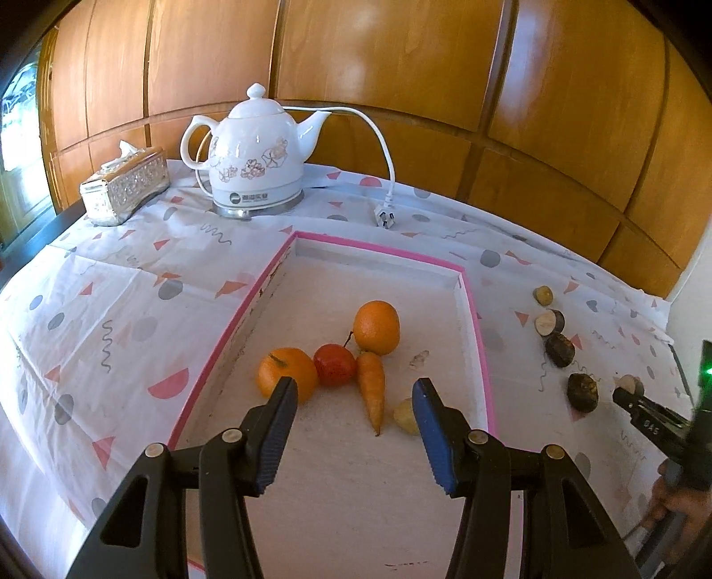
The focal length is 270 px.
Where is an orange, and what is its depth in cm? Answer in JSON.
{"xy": [377, 326], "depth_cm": 19.2}
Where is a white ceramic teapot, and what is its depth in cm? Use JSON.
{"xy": [258, 153], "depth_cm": 29.9}
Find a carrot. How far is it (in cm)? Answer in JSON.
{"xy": [369, 366], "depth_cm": 18.2}
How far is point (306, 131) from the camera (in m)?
0.328
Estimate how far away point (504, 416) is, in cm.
18.9
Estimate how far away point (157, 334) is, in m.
0.197
